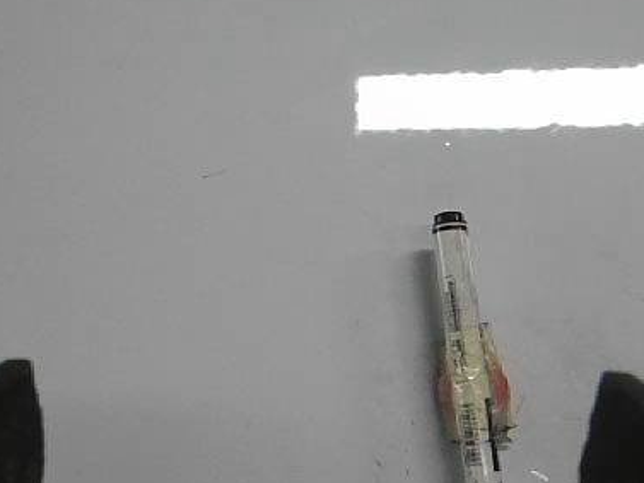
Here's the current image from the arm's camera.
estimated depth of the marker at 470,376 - 13.7 inches
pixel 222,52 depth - 16.4 inches
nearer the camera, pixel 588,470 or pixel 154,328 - pixel 588,470
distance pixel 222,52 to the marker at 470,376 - 7.8 inches
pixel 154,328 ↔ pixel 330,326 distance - 3.1 inches
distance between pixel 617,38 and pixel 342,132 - 5.8 inches
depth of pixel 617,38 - 16.5 inches
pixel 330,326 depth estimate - 14.9 inches
